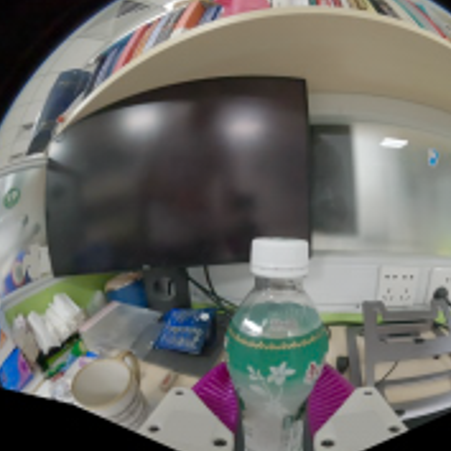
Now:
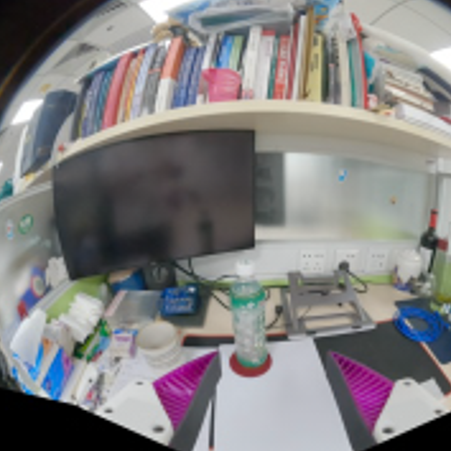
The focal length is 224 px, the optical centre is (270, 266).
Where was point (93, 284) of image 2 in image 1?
[84, 287]
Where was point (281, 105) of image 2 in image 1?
[329, 10]
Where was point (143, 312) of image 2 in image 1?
[127, 336]
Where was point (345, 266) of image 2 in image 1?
[443, 294]
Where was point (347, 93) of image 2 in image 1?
[414, 26]
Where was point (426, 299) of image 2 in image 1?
out of view
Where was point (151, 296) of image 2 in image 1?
[146, 317]
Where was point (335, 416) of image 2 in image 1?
out of view
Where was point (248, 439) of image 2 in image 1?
out of view
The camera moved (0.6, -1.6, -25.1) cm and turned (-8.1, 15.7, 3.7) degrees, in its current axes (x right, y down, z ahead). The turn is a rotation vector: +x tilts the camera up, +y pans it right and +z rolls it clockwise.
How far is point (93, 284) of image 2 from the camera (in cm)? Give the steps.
Match in image 1: (84, 287)
Lens distortion: too large to triangulate
Depth: about 52.0 cm
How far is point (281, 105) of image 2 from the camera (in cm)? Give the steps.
Match in image 1: (329, 10)
Lens distortion: too large to triangulate
Depth: about 31.3 cm
